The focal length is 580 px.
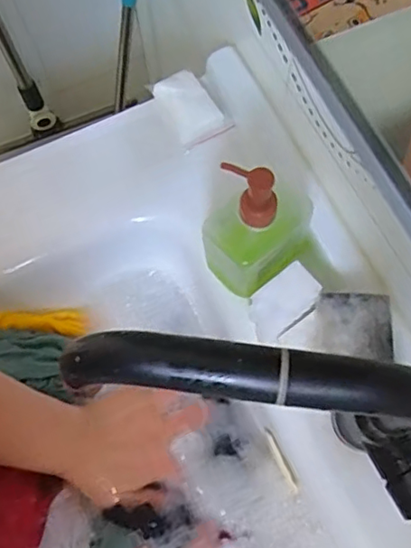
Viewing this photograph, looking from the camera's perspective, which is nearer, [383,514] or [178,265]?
[383,514]

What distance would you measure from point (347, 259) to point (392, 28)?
0.274m

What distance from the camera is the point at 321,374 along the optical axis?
9.52 inches

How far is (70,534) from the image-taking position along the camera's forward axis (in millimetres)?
485

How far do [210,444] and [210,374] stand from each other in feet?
1.032

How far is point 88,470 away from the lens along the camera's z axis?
49.2 cm

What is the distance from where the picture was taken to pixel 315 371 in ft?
0.793

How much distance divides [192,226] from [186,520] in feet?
0.845

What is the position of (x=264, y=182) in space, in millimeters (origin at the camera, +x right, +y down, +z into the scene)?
(39, -62, 386)

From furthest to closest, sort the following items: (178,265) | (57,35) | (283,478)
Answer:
(57,35), (178,265), (283,478)

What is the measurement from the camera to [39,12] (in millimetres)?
968

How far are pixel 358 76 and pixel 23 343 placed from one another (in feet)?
1.400

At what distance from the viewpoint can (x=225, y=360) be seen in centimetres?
24.1

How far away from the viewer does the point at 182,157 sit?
0.545m

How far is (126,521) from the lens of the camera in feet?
1.657

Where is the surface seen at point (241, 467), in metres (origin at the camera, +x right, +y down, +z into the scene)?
(0.031, 0.165, 0.518)

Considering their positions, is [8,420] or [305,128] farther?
[305,128]

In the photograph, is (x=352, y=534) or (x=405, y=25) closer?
(x=352, y=534)

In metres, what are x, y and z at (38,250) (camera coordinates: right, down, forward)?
(-0.156, -0.023, 0.540)

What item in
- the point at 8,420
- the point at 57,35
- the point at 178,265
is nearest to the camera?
the point at 8,420

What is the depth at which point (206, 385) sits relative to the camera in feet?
0.793

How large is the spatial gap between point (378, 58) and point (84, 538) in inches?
20.94

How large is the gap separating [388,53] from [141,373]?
1.620 feet
